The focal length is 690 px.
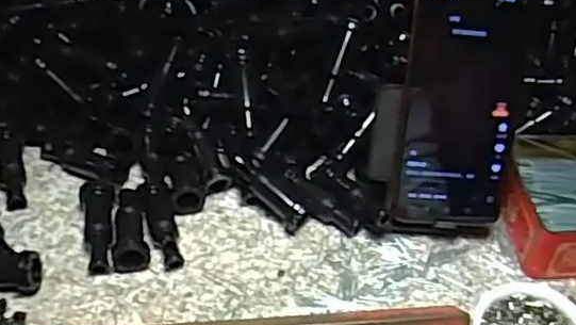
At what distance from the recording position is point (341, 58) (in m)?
0.527

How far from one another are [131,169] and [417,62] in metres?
0.227

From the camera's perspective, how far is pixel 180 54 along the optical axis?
0.557 m

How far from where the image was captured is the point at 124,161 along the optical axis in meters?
0.524

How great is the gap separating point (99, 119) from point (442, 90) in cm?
26.4

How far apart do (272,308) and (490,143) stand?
7.22 inches

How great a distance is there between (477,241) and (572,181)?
0.293 feet

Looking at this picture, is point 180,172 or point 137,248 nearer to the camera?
point 137,248

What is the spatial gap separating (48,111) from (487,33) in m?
0.345

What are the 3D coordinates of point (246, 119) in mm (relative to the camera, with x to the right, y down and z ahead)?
(-29, -30, 512)

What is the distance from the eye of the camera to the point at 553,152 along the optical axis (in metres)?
0.522

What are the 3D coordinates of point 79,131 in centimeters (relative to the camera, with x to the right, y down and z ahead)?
(-15.8, -2.2, 55.2)

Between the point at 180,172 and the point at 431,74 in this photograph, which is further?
the point at 180,172

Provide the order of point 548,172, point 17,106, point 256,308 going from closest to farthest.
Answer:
point 256,308 < point 548,172 < point 17,106

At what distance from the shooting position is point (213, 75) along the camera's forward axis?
1.803 feet

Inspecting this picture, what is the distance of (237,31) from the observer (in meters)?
0.549

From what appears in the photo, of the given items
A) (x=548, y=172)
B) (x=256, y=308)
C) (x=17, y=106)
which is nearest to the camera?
(x=256, y=308)

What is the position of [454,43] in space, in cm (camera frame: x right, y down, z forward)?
(10.7, -7.6, 44.0)

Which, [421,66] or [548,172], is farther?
[548,172]

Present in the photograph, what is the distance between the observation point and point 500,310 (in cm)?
42.4

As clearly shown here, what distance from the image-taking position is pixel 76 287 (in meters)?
0.452

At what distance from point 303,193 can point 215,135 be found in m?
0.093

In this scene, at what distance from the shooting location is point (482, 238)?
0.496m
